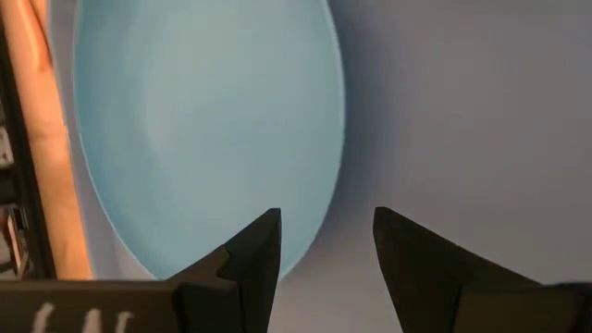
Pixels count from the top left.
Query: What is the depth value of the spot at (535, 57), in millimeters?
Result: about 114 millimeters
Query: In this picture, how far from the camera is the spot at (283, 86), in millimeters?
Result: about 175 millimeters
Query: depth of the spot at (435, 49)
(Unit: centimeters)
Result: about 13.2 centimeters
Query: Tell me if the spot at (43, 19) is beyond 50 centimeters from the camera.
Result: no
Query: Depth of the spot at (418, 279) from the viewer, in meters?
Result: about 0.074 meters
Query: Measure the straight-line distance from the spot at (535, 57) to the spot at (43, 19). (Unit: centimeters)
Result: about 47.4 centimeters
